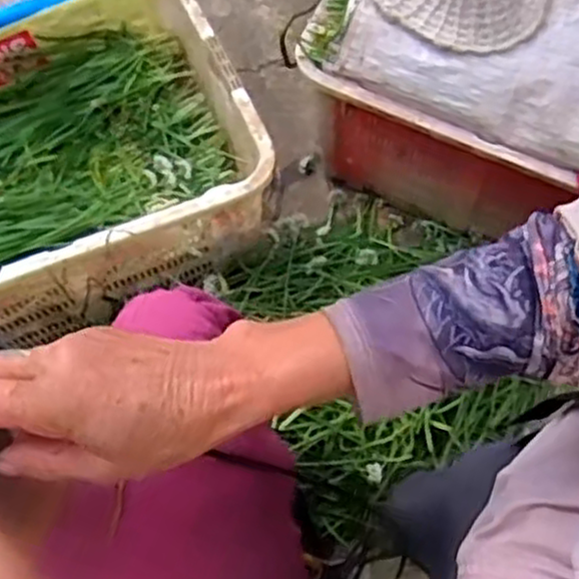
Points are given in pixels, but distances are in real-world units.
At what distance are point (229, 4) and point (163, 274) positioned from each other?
0.88 meters

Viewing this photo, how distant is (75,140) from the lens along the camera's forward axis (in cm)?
137.4

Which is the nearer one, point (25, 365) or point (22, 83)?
point (25, 365)

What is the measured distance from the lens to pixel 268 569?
3.923 ft

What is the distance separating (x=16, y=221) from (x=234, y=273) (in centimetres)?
36.8

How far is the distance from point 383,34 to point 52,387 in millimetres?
952

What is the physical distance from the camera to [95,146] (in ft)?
4.51

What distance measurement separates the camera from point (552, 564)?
411 millimetres

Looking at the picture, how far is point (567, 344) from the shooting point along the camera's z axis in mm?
358

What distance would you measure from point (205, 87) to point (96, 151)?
0.23 m

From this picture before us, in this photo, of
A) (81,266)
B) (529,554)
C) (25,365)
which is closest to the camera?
(25,365)

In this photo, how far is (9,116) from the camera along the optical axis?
55.12 inches

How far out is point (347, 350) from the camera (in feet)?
1.16

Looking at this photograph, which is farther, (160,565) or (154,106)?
(154,106)

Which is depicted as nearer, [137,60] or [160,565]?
[160,565]

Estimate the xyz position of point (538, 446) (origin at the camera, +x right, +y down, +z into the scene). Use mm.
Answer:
(160, 101, 482)

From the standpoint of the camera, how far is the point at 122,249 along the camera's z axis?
3.883ft

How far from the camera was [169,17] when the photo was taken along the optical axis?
1385 mm

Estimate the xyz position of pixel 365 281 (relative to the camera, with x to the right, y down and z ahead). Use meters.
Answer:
(0.137, -0.014, 1.370)

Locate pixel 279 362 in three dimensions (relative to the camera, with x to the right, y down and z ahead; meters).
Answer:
(-0.004, 0.033, 0.353)

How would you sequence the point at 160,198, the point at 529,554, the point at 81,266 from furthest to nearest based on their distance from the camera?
1. the point at 160,198
2. the point at 81,266
3. the point at 529,554

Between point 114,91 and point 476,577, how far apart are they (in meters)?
1.18

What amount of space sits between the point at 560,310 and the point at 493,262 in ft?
0.13
